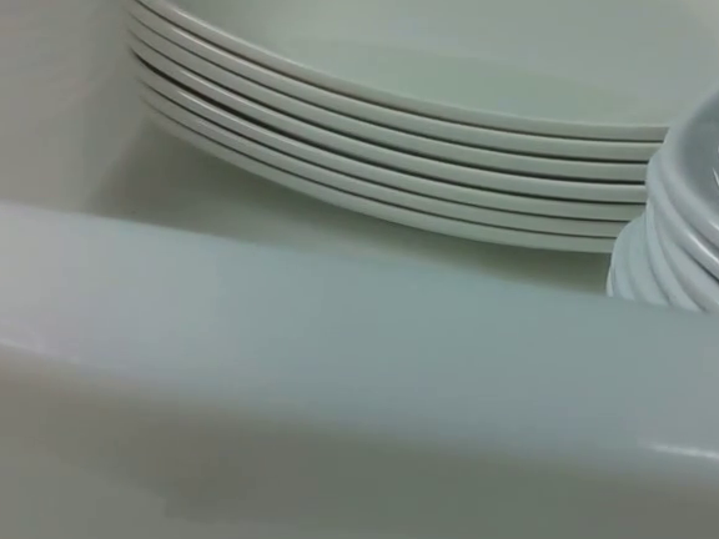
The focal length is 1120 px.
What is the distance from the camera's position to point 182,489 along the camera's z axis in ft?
0.451

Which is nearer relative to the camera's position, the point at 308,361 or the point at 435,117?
the point at 308,361

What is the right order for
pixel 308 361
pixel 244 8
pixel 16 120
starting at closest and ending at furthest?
1. pixel 308 361
2. pixel 16 120
3. pixel 244 8

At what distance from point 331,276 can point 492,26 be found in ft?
1.218

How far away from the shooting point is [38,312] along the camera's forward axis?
0.129 m

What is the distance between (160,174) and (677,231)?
0.827ft

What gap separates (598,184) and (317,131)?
0.307ft

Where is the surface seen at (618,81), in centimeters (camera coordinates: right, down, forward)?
(10.3, -7.5, 44.5)

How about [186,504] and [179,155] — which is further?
[179,155]

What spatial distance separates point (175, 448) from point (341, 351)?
0.024 metres

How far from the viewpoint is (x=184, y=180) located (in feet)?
1.420

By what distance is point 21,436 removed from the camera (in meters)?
0.138

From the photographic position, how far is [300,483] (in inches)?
5.12

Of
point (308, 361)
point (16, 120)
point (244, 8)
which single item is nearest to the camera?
point (308, 361)

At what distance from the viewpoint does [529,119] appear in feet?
1.138

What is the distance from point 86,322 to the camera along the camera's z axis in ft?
0.420

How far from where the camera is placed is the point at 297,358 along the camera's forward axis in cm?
12.4

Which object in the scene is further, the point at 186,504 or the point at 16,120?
the point at 16,120

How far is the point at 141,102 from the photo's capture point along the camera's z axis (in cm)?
44.3

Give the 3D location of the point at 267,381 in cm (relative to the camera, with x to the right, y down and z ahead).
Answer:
(-1.0, 1.2, 12.3)

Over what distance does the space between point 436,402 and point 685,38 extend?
389 mm

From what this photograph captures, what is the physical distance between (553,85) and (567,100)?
12 millimetres

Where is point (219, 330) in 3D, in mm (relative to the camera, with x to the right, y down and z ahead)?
(-16, 7, 127)
